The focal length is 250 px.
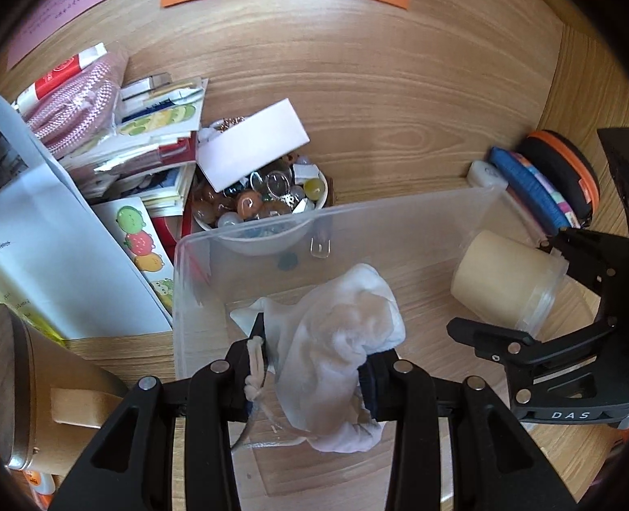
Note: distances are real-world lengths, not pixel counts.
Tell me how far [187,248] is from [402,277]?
16.6cm

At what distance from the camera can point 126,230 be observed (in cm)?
10.8

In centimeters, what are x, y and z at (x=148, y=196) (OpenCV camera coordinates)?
(-8.9, -3.2, 10.9)

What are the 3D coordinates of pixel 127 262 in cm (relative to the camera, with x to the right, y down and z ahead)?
(-10.7, 0.4, 11.4)

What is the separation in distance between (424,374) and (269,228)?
10.7 centimetres

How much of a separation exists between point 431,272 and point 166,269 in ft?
0.685

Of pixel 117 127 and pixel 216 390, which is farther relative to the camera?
pixel 117 127

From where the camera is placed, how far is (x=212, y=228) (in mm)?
164

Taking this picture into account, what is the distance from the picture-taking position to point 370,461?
0.114 meters

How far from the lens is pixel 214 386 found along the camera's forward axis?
66 millimetres

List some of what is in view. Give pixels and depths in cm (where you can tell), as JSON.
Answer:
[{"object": "clear plastic bin", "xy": [393, 209]}, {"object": "pink mesh bag", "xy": [77, 103]}, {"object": "white box", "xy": [252, 144], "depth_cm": 14.3}, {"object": "tub", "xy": [503, 279], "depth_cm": 11.1}, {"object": "brown cup", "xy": [48, 383]}, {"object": "white drawstring cloth pouch", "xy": [336, 331], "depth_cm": 8.4}]

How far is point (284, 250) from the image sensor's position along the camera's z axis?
162 mm

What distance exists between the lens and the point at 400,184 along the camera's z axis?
290 millimetres

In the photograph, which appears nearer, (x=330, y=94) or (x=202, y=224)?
(x=202, y=224)

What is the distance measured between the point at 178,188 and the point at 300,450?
17.0cm

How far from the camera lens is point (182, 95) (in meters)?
0.108

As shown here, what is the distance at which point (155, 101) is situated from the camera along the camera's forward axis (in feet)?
0.335

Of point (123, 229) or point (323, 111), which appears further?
point (323, 111)
